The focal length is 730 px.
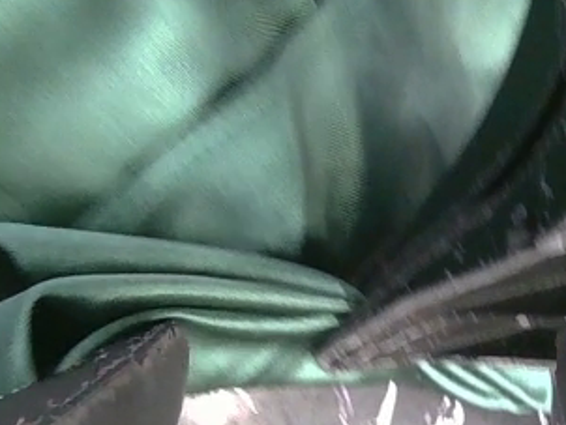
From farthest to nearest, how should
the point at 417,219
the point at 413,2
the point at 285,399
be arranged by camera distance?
the point at 413,2, the point at 285,399, the point at 417,219

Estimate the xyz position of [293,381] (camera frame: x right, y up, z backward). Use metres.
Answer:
(0.003, -0.047, -0.203)

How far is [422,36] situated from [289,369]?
0.110 meters

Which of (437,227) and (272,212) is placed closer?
(437,227)

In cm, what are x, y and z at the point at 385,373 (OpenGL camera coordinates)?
(3.3, -5.2, -23.2)

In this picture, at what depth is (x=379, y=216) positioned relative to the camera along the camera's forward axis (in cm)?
21.1

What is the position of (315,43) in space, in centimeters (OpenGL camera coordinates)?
(0.9, 4.6, -20.2)

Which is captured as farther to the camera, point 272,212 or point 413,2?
point 413,2

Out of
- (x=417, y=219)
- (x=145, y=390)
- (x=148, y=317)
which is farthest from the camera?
(x=417, y=219)

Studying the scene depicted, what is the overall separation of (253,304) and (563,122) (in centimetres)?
8.2

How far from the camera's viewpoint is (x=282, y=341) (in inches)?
7.41

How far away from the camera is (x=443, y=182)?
0.564 ft

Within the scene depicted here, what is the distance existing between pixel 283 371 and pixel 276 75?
0.079 meters

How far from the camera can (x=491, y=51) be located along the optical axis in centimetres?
24.3

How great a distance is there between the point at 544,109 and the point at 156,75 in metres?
0.087

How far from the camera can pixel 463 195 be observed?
163mm

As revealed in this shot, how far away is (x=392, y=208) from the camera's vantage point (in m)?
0.214

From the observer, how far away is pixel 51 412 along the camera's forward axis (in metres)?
0.097

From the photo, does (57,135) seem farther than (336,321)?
No

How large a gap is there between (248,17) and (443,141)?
0.076 meters

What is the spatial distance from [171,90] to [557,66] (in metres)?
0.088

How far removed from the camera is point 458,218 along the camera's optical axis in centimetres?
16.3

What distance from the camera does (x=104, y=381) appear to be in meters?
0.111
